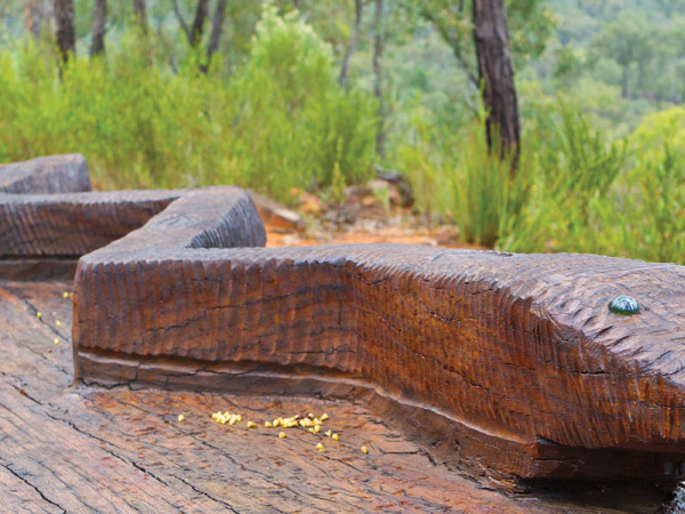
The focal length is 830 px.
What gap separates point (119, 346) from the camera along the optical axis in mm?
2108

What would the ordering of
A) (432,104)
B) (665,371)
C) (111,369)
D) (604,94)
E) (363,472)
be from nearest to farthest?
(665,371) < (363,472) < (111,369) < (432,104) < (604,94)

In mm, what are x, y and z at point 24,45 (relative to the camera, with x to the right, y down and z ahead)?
(-3034, -2022, 7959)

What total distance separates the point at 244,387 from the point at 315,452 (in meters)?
0.38

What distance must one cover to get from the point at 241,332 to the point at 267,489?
0.55 m

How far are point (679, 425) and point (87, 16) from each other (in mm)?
26744

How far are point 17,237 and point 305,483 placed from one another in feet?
6.41

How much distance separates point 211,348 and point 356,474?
1.94ft

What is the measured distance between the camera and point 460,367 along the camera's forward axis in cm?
160

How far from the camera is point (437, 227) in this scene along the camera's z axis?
20.6ft

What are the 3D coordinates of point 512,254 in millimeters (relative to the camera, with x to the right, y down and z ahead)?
(355, -6, 1722)

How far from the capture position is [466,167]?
16.6 ft

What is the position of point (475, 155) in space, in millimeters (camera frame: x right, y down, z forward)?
(799, -607, 4939)

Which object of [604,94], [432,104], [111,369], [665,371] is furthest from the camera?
[604,94]

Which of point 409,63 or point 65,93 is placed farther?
point 409,63

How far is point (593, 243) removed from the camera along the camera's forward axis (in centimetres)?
427

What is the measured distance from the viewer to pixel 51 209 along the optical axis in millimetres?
3029

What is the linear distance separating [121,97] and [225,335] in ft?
15.1

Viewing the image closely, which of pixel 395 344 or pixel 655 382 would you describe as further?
pixel 395 344

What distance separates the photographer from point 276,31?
34.5 ft

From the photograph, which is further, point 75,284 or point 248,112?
point 248,112

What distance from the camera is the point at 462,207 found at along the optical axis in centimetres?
521

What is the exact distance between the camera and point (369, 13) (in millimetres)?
24363
